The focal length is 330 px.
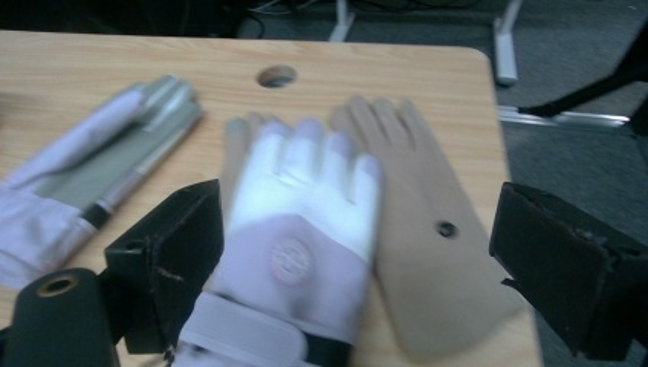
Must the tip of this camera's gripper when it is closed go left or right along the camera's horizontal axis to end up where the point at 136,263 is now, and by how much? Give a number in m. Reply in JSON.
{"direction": "left", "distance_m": 0.043}

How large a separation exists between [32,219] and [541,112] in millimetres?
1375

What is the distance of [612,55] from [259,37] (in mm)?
1580

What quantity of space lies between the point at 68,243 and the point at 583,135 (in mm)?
1409

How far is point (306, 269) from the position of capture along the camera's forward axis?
0.20m

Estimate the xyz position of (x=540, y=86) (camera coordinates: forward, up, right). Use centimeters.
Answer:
(130.5, 38.3, 85.8)

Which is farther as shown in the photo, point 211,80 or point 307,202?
point 211,80

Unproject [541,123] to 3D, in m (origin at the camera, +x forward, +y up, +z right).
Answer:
(1.175, 0.214, 0.778)

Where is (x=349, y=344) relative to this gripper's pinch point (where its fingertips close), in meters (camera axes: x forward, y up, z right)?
(0.075, -0.085, 0.006)

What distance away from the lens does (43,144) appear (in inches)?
14.22

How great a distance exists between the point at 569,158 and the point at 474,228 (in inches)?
42.52

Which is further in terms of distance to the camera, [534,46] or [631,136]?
[534,46]

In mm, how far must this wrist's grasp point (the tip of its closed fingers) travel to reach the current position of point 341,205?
124

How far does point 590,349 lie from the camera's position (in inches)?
2.54

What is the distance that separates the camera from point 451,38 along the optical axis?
1.55m

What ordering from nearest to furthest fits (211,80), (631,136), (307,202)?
(307,202), (211,80), (631,136)

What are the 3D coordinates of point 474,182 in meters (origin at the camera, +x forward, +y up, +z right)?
(0.287, 0.000, 0.131)

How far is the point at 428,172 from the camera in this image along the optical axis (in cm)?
27.8

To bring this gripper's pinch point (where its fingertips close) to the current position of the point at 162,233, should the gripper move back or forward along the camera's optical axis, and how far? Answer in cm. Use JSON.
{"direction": "back", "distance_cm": 4.7}

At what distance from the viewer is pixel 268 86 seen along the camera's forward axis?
399 mm

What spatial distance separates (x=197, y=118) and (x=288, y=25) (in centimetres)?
155.6

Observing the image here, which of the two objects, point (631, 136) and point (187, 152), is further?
point (631, 136)

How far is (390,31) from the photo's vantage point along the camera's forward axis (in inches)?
63.85

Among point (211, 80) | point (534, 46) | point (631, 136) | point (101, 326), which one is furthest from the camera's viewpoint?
point (534, 46)

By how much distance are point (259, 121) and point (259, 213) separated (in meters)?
0.15

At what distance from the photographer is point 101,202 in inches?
10.80

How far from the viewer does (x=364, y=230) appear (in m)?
0.23
